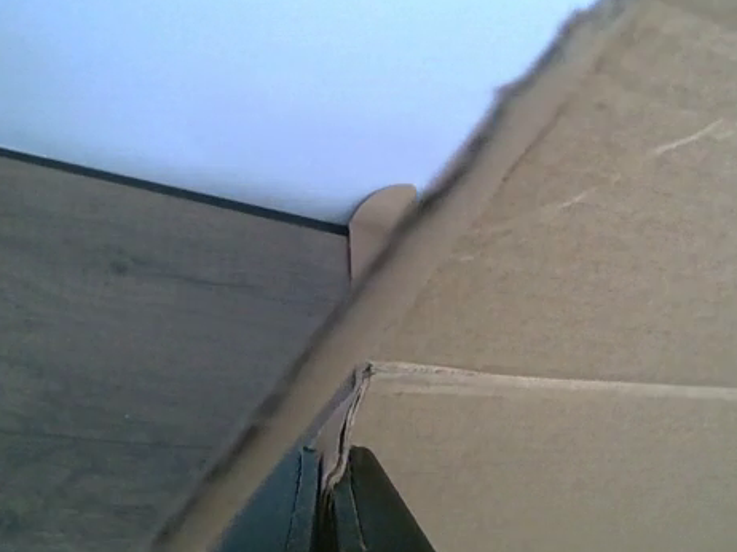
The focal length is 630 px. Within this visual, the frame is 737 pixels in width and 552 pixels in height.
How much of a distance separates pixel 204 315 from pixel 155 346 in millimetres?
48

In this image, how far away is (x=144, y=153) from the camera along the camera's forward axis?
0.52m

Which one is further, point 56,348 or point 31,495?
point 56,348

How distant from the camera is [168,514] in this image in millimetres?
333

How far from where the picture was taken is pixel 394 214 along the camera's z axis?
0.60 meters

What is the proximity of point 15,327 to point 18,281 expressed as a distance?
38mm

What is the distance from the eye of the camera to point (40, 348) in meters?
0.36

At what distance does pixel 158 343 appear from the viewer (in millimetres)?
406

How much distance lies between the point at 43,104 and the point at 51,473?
0.29 meters

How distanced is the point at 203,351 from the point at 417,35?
0.29 m

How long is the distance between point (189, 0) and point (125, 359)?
0.847ft

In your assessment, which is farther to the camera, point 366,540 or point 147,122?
point 147,122

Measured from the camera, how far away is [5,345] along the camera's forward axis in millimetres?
356

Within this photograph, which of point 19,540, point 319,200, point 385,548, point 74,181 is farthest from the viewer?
point 319,200

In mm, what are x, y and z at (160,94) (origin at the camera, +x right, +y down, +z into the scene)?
(-166, -144, 482)

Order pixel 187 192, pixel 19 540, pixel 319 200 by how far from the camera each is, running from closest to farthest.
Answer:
pixel 19 540 < pixel 187 192 < pixel 319 200

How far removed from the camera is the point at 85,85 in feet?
1.52

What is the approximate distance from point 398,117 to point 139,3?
0.23 m

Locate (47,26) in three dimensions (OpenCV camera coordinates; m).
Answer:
(-0.232, -0.181, 0.428)

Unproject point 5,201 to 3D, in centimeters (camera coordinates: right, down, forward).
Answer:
(-26.2, -5.3, 42.9)

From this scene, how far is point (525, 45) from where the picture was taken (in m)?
0.52

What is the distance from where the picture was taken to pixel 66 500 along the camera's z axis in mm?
314

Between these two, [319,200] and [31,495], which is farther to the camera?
[319,200]
